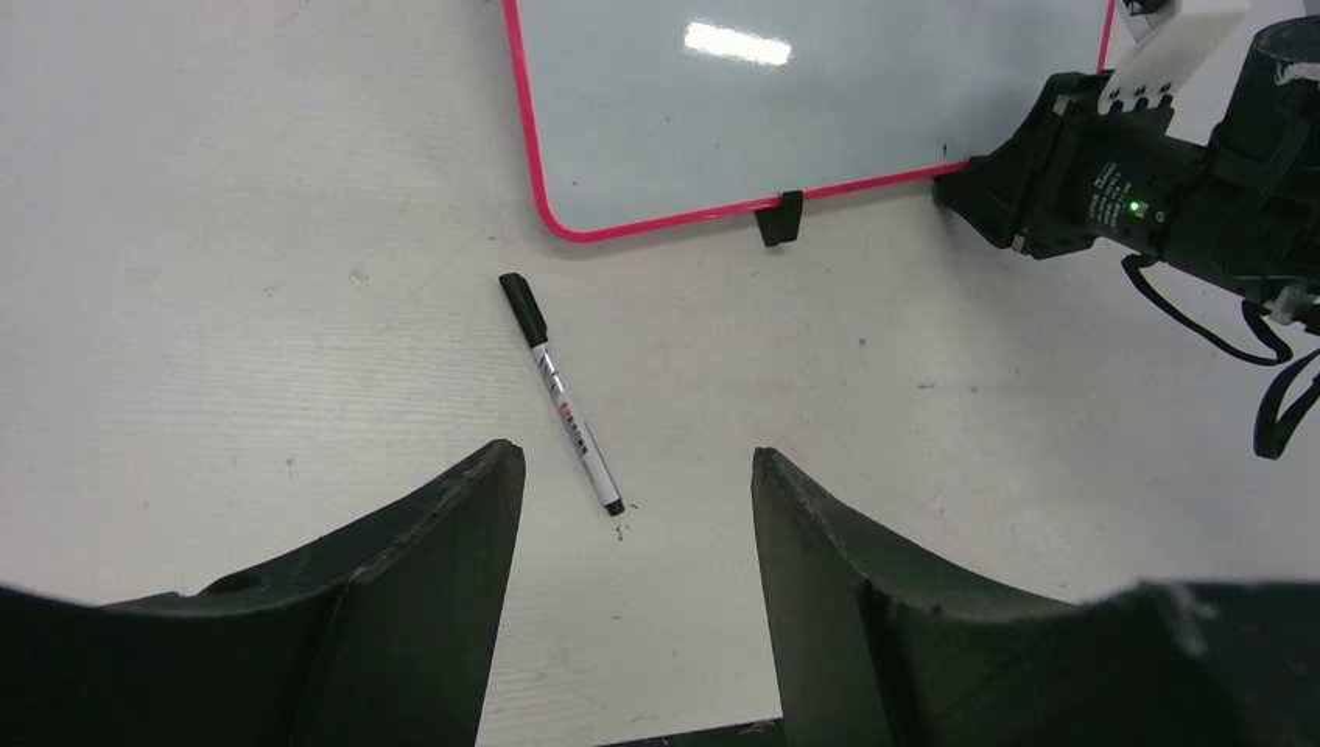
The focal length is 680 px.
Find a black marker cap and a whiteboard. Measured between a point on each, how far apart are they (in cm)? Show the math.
Black marker cap: at (516, 287), depth: about 36.0 cm
Whiteboard: at (707, 105), depth: about 41.5 cm
Offset in the image plane: about 16.1 cm
Depth offset = 41.5 - 36.0 = 5.5 cm
Total distance = sqrt(offset in the image plane^2 + depth offset^2) = sqrt(16.1^2 + 5.5^2) = 17.0 cm
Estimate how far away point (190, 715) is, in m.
0.051
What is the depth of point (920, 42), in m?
0.446
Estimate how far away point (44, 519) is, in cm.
28.7
